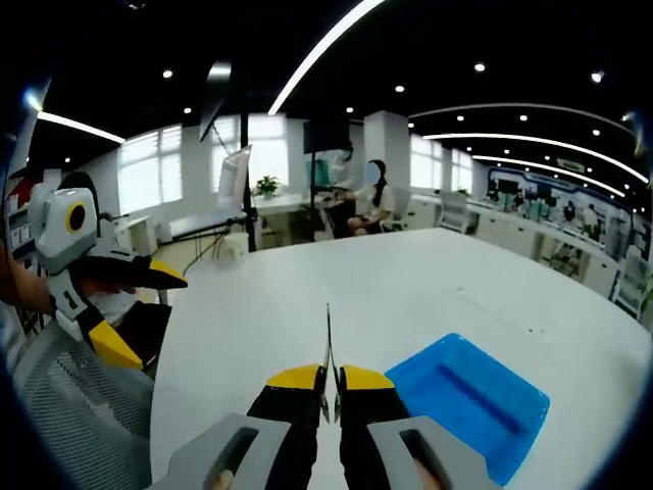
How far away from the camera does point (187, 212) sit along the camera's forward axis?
3628mm

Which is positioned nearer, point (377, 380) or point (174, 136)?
point (377, 380)

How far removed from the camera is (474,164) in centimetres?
470.3

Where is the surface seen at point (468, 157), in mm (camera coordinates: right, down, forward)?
(4068, -3067, 4770)

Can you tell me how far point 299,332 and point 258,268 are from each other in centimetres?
28.6

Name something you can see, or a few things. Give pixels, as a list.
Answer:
- tweezers (329, 347)

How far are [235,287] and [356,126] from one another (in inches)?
198.17

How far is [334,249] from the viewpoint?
691mm

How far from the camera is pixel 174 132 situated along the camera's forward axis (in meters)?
2.95

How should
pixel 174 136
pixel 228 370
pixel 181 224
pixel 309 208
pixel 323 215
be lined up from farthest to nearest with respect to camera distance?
pixel 174 136 → pixel 323 215 → pixel 309 208 → pixel 181 224 → pixel 228 370

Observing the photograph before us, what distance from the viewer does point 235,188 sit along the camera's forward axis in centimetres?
67.1

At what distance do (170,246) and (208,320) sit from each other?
4.36m

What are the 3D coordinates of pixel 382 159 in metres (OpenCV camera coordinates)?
(1.033, -2.011, 3.778)

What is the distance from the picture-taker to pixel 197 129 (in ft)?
10.33

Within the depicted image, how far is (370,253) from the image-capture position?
25.78 inches

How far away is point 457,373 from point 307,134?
2.11 meters

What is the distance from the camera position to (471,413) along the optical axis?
156 mm
